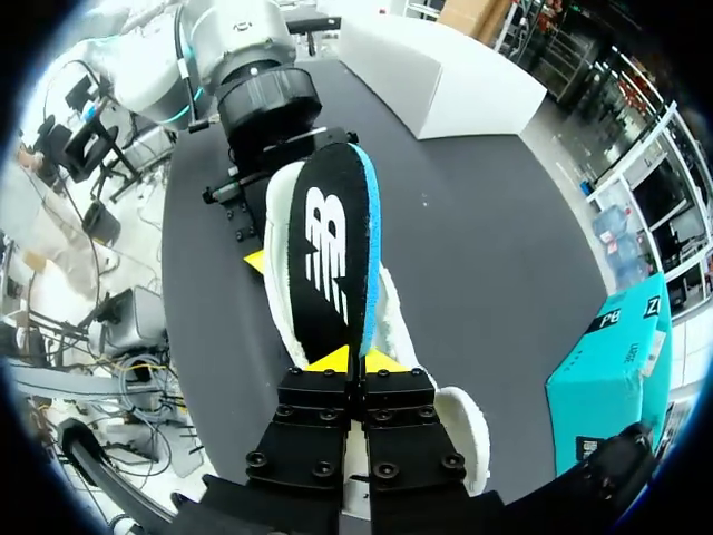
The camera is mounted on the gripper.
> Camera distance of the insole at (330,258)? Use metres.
I'd estimate 0.115 m.
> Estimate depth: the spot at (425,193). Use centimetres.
The spot at (425,193) sits about 29.2 cm away.
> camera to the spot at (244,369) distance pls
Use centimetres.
That's 19.8 cm.
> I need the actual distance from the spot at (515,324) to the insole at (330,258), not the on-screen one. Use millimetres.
Roughly 254 mm.
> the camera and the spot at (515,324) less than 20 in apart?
yes
